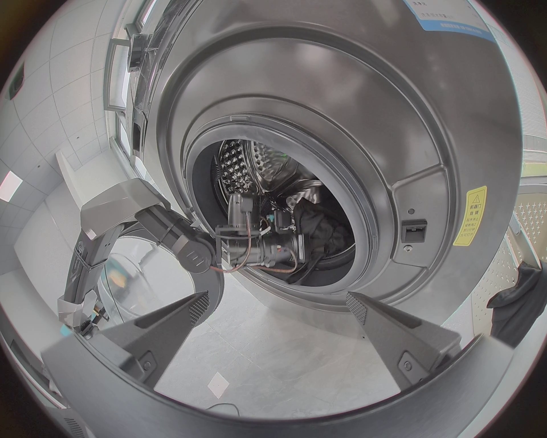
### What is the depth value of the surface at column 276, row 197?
about 0.577 m

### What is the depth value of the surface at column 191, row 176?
about 0.214 m

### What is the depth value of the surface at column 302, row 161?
about 0.111 m

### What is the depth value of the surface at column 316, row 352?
about 0.374 m

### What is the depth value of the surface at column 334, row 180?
about 0.108 m

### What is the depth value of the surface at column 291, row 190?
about 0.521 m

